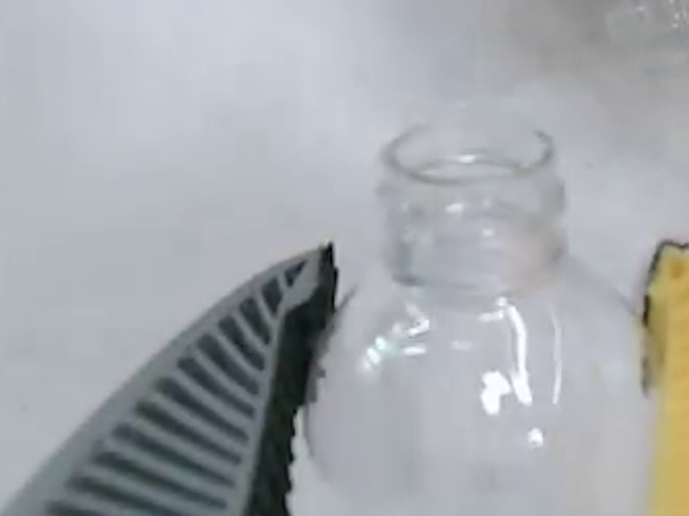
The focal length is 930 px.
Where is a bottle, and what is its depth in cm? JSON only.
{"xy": [477, 417], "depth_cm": 10.6}
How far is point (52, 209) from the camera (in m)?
0.217
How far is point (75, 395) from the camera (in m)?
0.217
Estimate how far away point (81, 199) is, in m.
0.214
